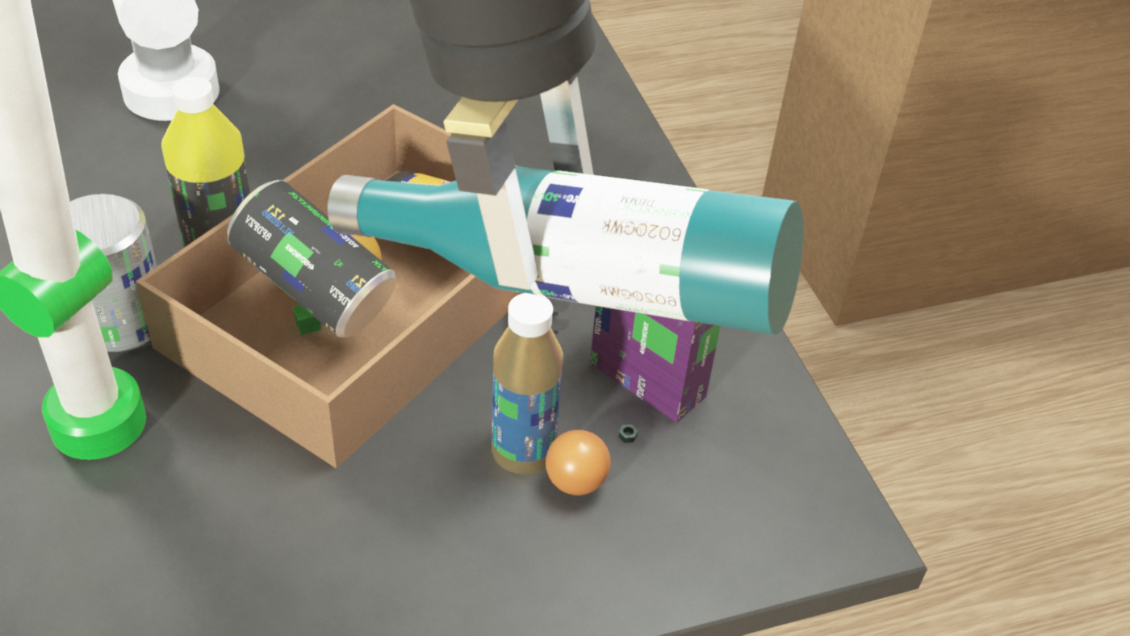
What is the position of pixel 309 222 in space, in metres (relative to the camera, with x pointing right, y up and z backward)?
(-0.194, 0.073, -0.953)

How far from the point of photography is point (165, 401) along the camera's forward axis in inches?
38.61

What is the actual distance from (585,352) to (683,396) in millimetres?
107

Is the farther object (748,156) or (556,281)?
(748,156)

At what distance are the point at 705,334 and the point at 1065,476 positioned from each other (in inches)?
42.59

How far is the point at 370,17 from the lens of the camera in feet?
4.532

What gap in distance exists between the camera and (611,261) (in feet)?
1.829

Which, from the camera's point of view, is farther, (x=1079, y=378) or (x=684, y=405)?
(x=1079, y=378)

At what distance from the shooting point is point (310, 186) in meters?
1.090

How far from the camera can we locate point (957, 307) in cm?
204.3

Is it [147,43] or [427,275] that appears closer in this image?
[427,275]

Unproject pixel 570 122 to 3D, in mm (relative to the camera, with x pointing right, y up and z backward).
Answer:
(2, 92, -588)

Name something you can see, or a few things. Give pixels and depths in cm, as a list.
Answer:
- bottle (607, 242): 55.7 cm
- nut (628, 429): 98.2 cm

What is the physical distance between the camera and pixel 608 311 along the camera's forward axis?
0.977 m

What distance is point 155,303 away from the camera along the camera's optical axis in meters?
0.968

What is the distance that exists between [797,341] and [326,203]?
1.034 metres

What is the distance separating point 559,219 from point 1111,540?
4.696ft

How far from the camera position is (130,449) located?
94.6 centimetres
